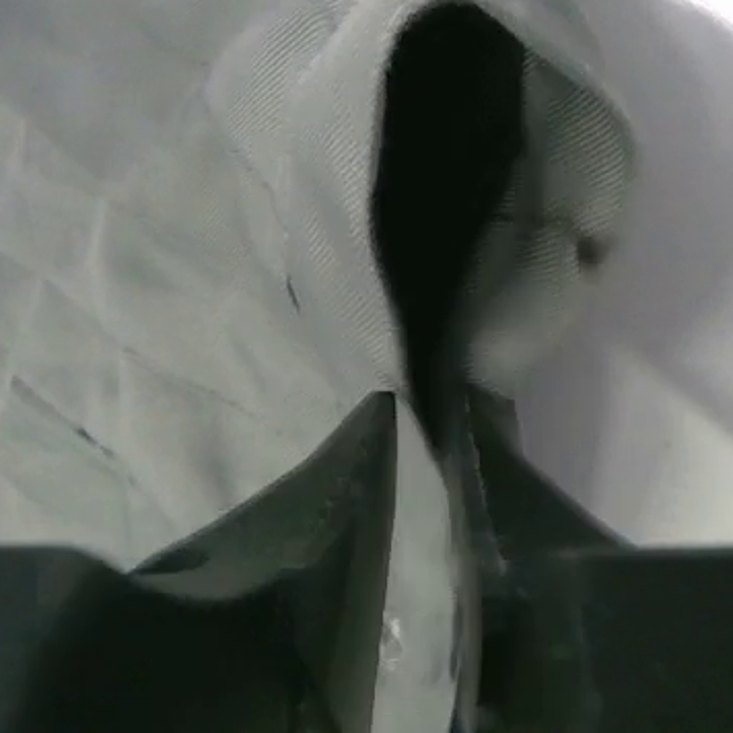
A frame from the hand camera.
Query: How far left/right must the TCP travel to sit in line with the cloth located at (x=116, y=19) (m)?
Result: Left: 0.091 meters
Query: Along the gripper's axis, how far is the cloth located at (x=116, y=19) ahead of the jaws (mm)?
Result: 131 millimeters
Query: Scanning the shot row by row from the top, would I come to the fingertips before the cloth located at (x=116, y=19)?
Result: No
